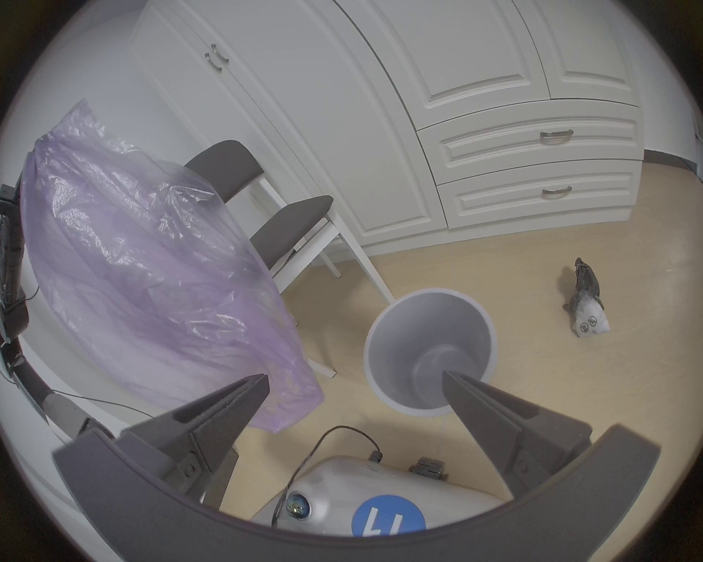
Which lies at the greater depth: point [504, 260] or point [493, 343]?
point [504, 260]
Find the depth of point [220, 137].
57.2 cm
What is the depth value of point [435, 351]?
48.2 cm
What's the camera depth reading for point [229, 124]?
52.1 cm
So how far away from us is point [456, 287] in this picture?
58.7 cm
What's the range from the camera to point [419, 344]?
46.4 cm
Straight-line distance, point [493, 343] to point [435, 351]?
27.1 cm
